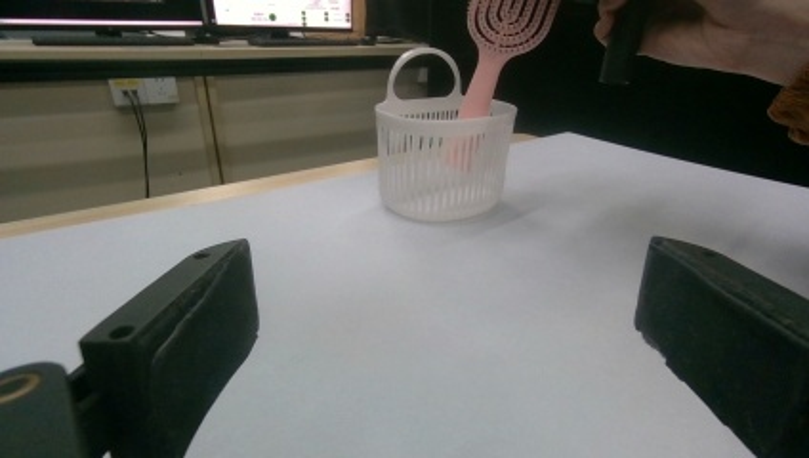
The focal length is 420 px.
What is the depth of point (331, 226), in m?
0.364
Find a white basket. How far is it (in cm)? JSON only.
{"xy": [441, 151], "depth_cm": 33.8}
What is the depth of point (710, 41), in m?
0.279
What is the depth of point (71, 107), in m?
1.142
